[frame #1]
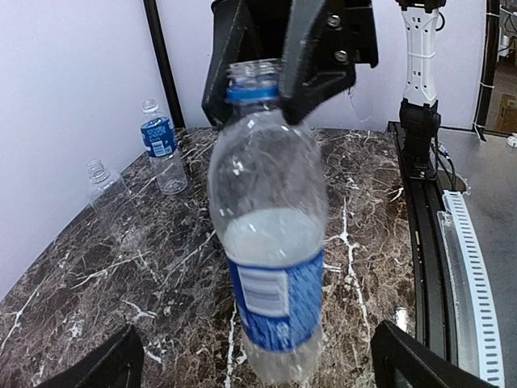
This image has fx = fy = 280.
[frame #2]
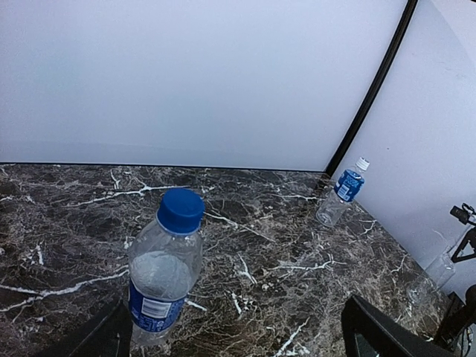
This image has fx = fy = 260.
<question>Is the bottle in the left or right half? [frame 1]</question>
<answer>left</answer>
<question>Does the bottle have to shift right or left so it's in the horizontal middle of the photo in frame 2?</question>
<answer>right</answer>
